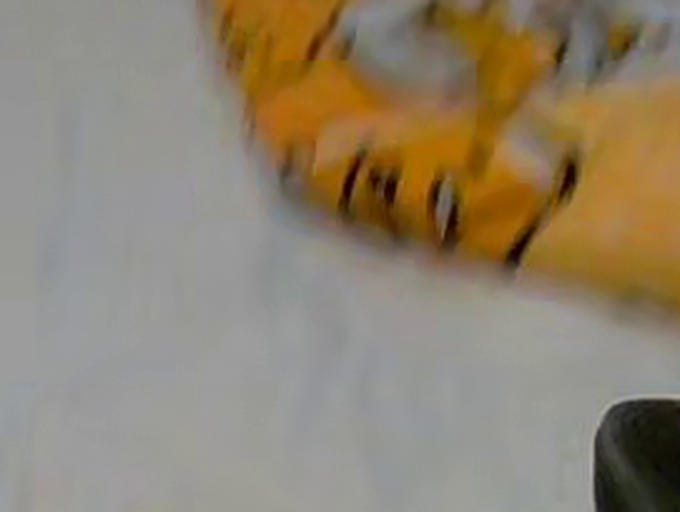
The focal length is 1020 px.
[request] how far apart the surface at (676, 279) and the surface at (53, 154)
A. 18 inches
B. 11 inches
C. 6 inches
[reply] B. 11 inches
[request] Is distance camera to the surface at (646, 410) smaller than 3 inches?
A. Yes
B. No
[reply] B. No
[request] For my depth test, please say which of the surface at (573, 31) and the surface at (227, 224) is the farther object.
A. the surface at (227, 224)
B. the surface at (573, 31)
[reply] B. the surface at (573, 31)
[request] Distance of the surface at (53, 154) from the lens?
A. 39 inches
B. 18 inches
C. 9 inches
D. 84 inches
[reply] B. 18 inches
[request] What distance separates the surface at (676, 279) from the camera?
A. 30 inches
B. 15 inches
[reply] B. 15 inches
[request] In this image, is the surface at (3, 297) over 23 inches away from the camera?
A. No
B. Yes
[reply] A. No
[request] Need depth of the surface at (420, 422) from the camera.
A. 6 inches
B. 13 inches
[reply] B. 13 inches
